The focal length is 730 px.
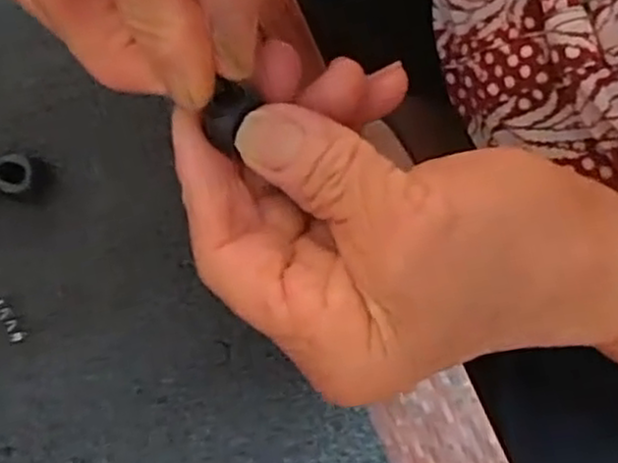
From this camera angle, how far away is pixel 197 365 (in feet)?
0.823

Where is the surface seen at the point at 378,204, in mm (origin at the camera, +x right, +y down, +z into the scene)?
(16, -7, 174)

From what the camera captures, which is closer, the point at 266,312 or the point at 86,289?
the point at 266,312

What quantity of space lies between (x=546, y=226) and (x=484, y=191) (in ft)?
0.054

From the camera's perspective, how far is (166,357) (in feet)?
0.821

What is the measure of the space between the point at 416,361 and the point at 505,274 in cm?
3.0

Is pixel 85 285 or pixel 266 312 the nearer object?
pixel 266 312

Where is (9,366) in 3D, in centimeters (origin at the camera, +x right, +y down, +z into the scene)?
(-10.1, 4.5, 24.6)

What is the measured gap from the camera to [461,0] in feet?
1.103

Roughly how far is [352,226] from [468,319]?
34 mm

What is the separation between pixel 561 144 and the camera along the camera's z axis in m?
0.317

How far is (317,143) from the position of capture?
0.616ft

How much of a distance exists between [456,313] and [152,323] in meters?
0.118

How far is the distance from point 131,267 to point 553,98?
0.615 feet

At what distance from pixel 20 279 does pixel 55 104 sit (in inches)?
2.47

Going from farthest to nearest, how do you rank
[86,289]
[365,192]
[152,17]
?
[86,289] > [365,192] > [152,17]

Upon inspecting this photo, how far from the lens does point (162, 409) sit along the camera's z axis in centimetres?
25.0

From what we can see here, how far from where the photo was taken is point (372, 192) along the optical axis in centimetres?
17.6

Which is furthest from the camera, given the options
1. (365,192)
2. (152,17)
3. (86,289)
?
(86,289)

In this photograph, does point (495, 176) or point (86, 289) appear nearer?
point (495, 176)

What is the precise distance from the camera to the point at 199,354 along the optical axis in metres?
0.251

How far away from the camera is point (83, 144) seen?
25.6 centimetres

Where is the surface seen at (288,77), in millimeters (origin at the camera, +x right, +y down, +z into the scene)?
(-6, -43, 200)
